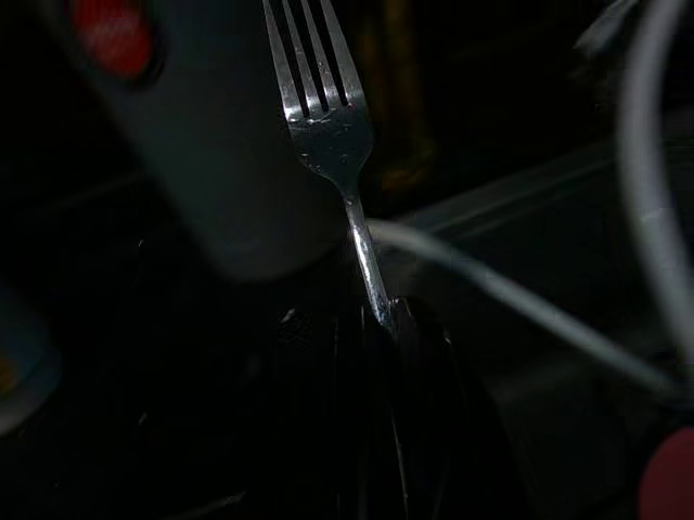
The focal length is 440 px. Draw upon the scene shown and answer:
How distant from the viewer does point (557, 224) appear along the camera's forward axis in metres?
0.336

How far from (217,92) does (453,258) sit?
0.188 meters

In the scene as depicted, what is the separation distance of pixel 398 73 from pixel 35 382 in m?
0.292

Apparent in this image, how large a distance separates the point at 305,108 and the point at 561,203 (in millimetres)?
268

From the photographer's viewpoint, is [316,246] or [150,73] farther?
[316,246]

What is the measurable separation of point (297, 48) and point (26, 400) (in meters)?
0.253

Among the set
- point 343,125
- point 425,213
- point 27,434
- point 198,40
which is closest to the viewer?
point 343,125

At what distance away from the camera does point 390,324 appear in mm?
98

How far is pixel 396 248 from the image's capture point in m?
0.316

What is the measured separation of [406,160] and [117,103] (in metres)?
0.196

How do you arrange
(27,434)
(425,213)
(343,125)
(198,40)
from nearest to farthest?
(343,125), (198,40), (27,434), (425,213)

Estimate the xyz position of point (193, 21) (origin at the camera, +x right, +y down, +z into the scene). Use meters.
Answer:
(-0.068, -0.102, 0.189)

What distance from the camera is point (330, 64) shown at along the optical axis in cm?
12.4

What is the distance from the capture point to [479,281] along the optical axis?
0.314m

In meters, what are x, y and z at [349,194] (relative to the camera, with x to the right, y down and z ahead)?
(0.000, -0.018, 0.124)

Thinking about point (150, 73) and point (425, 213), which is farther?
point (425, 213)

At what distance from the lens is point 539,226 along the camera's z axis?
33.3 cm

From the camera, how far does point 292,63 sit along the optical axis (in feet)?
0.409

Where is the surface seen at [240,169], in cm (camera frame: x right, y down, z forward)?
(-6.0, -4.7, 23.8)

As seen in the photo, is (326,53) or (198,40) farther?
(198,40)

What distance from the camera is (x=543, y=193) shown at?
0.330 m

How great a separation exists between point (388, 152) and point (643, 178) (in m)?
0.180

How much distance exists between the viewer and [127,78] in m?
0.202
